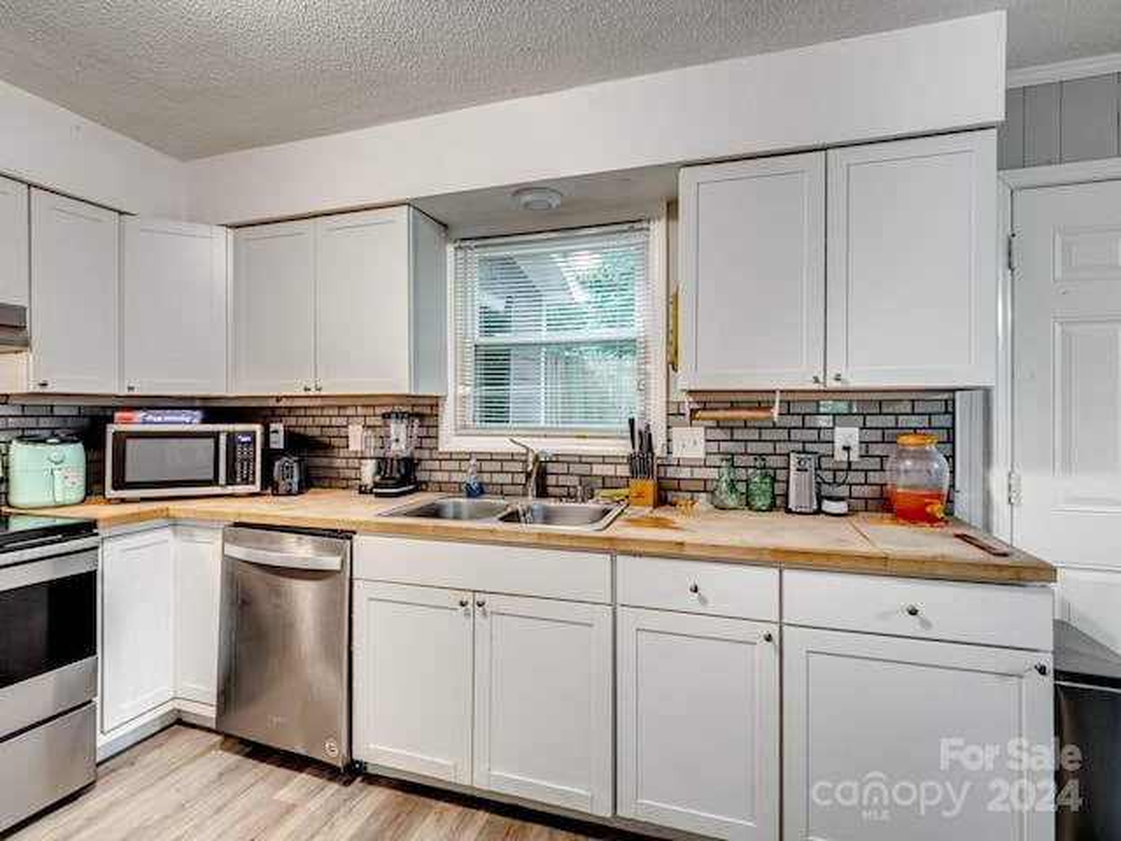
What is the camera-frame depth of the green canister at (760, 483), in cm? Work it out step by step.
Edges: (761, 455), (760, 511)
Real size across the view: about 21.0 cm
Apparent size = sqrt((761 - 760)^2 + (511 - 455)^2) = 56 px
Focal length: about 580 px
Depth = focal length * real size / apparent size = 580 * 21.0 / 56 = 217.5 cm
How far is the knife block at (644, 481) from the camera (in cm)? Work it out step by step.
Edges: (643, 455), (642, 507)
Real size across the view: about 20.3 cm
Apparent size = sqrt((643 - 642)^2 + (507 - 455)^2) = 52 px
Depth = focal length * real size / apparent size = 580 * 20.3 / 52 = 226.4 cm
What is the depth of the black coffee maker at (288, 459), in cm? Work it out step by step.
Edges: (282, 423), (287, 495)
Real size across the view: about 32.7 cm
Apparent size = sqrt((287 - 282)^2 + (495 - 423)^2) = 72 px
Depth = focal length * real size / apparent size = 580 * 32.7 / 72 = 263.4 cm
